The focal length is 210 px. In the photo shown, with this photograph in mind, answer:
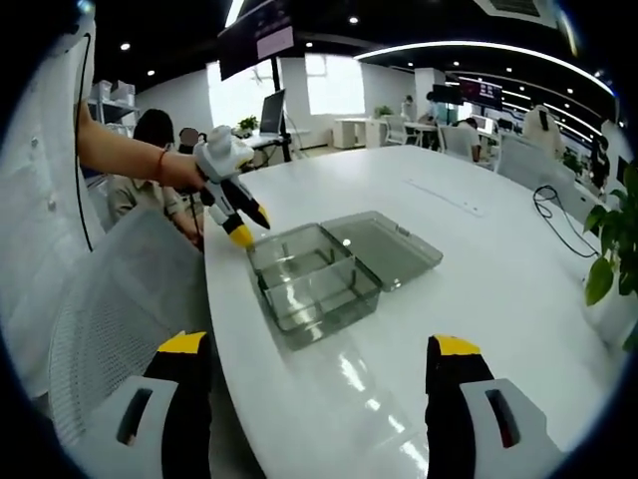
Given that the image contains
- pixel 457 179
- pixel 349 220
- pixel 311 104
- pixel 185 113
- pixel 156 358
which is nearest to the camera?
pixel 156 358

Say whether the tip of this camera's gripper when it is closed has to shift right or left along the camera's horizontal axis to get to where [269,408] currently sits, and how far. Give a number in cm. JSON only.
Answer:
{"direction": "left", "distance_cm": 5.1}

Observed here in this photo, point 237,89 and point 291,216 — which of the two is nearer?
point 291,216

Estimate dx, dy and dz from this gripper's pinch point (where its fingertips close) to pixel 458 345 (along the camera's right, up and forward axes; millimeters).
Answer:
(67, 9, -43)

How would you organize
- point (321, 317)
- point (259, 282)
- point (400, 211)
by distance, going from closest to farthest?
point (321, 317) → point (259, 282) → point (400, 211)

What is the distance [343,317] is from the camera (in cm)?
20.3

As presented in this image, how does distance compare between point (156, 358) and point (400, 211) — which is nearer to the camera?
point (156, 358)

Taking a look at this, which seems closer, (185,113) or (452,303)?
(452,303)

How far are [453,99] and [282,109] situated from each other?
3232 millimetres

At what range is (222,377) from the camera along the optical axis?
177 mm

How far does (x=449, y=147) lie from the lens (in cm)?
173.8

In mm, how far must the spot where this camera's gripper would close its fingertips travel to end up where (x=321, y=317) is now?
60

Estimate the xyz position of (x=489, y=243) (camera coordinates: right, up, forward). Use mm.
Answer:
(328, 0, 311)

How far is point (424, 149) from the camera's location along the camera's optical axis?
41.07 inches

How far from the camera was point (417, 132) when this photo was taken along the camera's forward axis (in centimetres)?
302.5

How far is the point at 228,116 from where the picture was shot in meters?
3.746

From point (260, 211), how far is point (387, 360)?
317 mm

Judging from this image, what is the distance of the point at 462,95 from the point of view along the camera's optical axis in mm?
1633

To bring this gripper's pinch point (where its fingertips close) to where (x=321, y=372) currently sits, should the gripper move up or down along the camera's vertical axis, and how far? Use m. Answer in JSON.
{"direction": "down", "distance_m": 0.064}

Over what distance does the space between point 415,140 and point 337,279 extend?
3730 mm

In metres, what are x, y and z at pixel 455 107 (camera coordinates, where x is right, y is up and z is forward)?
(2.219, 2.249, 2.394)

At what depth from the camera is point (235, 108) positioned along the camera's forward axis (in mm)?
3710

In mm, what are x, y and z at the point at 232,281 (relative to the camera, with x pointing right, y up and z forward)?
(-131, -57, 295)

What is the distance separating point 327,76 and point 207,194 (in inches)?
219.17

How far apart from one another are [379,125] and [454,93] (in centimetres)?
152.0

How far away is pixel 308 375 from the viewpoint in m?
0.179

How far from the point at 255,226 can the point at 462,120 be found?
7.586ft
